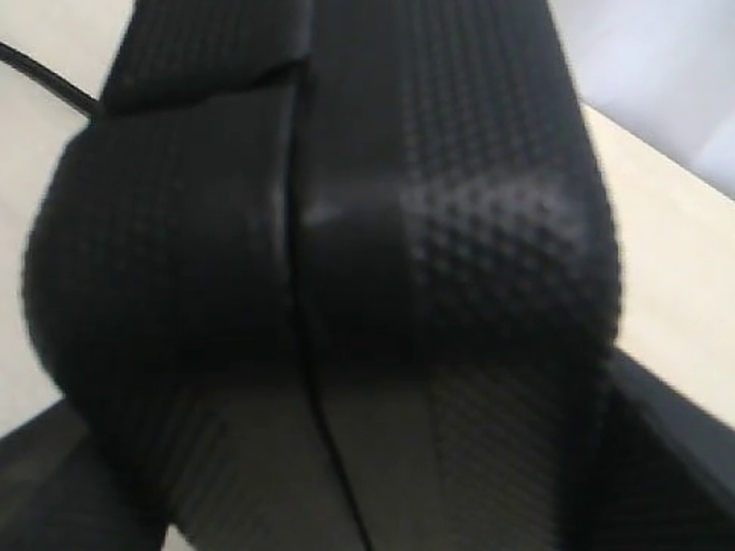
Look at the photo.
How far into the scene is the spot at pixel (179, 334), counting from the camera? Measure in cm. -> It's 6 cm away.
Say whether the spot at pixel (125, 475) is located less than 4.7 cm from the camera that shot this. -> no
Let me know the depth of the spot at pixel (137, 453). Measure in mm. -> It's about 77 mm away.
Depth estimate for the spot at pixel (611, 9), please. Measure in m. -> Roughly 0.46 m from the viewpoint.
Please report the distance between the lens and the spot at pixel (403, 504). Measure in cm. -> Around 9 cm.
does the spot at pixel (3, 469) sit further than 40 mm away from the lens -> yes
